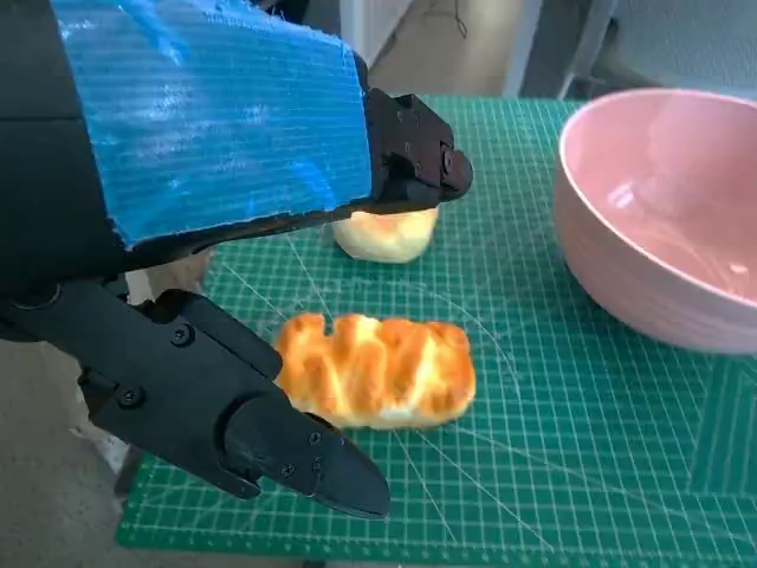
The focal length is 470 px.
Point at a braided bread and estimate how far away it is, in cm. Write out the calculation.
Pixel: (379, 370)
Opposite edges: (374, 427), (377, 318)
Size in pixels = sqrt((377 - 374)**2 + (427 - 318)**2) = 109 px
Real size ~ 5.8 cm
Distance from the camera = focal length * real size / size in pixels = 470 * 5.8 / 109 = 25.0 cm
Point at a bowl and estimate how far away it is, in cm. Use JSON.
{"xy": [662, 213], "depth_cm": 34.7}
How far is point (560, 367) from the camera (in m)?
0.288
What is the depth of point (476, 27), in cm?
208.4
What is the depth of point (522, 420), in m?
0.266
